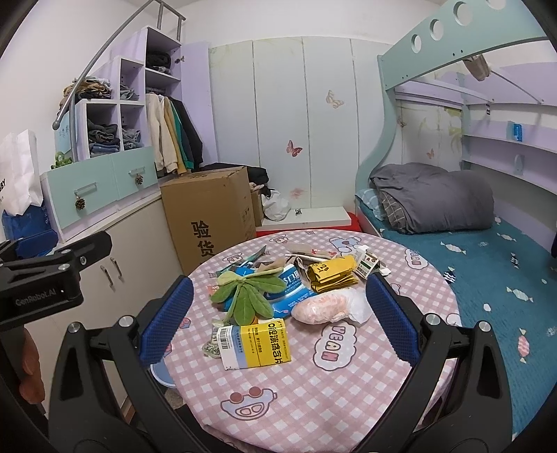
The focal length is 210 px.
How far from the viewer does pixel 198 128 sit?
1544mm

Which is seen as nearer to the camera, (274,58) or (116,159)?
(116,159)

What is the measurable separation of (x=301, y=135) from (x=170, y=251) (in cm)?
125.9

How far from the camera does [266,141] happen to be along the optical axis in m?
1.64

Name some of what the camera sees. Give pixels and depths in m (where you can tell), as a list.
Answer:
- trash (279, 300): 0.357 m
- round table (348, 401)
- pink bag (324, 307): 0.288 m
- yellow box (258, 345): 0.245 m
- leaf toy (249, 293): 0.332 m

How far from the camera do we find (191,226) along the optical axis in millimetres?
1127

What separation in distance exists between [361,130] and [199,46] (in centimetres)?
152.6

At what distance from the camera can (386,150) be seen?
154.4 centimetres

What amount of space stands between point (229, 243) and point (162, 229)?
0.41 m

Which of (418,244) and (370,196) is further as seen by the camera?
(370,196)

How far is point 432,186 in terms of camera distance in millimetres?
1058

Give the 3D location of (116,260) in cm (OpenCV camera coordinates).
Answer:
(-71.8, 20.5, 72.6)

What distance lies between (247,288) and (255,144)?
1482 mm

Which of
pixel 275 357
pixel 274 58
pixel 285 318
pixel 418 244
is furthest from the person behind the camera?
pixel 274 58

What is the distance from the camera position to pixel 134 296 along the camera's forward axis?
2.663 ft

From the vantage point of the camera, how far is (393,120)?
144.6 centimetres

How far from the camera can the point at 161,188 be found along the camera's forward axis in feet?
3.47

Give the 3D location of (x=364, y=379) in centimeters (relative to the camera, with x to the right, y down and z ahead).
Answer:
(10.8, 21.2, 19.9)
